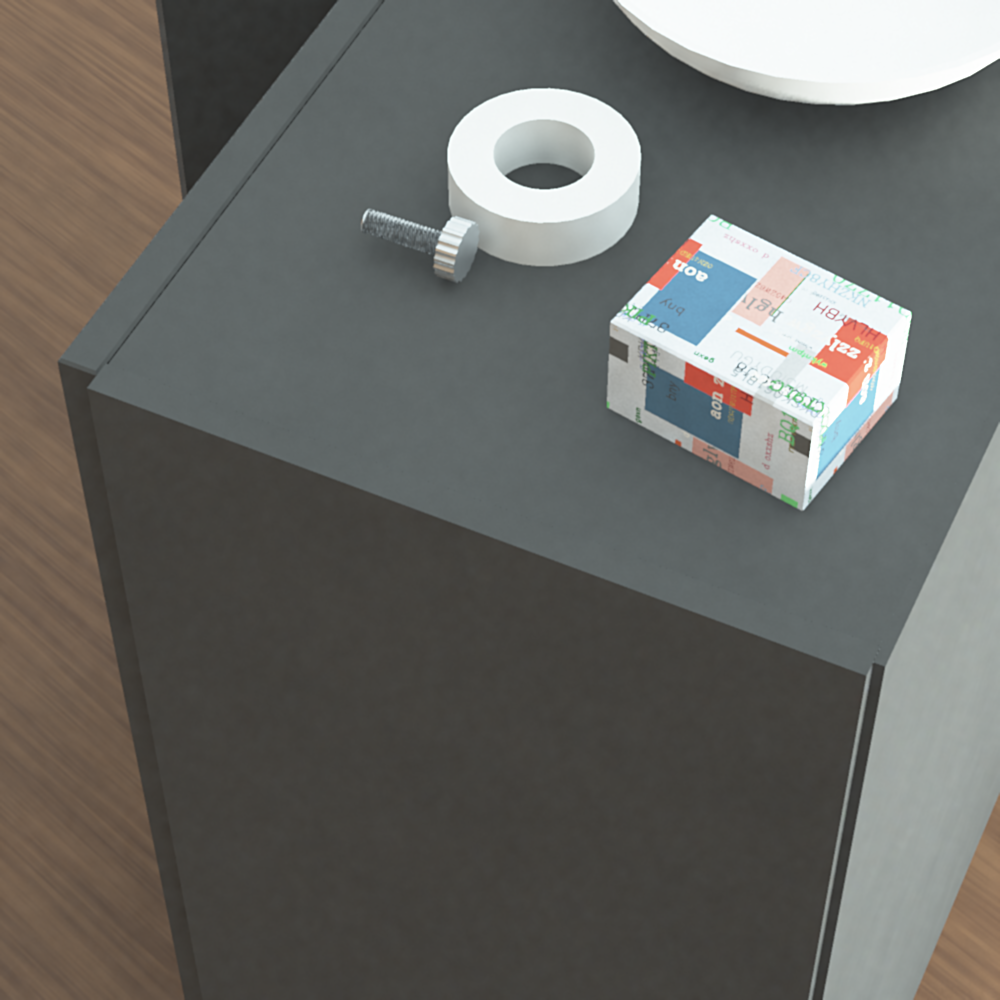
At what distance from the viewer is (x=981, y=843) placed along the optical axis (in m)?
1.31

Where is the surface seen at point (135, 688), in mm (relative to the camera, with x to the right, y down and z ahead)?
(-128, 66, 923)

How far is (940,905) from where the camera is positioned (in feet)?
3.99

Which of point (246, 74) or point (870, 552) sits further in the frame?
point (246, 74)

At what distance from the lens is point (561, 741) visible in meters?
0.81

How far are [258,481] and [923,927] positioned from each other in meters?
0.50

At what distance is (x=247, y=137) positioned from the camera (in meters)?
0.85

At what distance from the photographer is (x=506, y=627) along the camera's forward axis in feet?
2.56

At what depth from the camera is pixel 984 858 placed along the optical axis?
4.288 ft

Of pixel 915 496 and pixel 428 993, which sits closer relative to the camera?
pixel 915 496

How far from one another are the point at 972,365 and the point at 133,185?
0.91m

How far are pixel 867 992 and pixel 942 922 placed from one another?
0.26 m

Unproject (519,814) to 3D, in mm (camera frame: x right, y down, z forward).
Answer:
(6, 102, 856)

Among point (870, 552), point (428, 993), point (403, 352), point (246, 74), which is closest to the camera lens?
point (870, 552)

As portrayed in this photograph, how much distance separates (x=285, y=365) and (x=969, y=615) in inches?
10.02

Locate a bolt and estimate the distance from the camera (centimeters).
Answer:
[441, 244], 80.1 centimeters

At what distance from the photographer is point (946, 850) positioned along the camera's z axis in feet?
3.74

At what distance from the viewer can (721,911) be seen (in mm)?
844
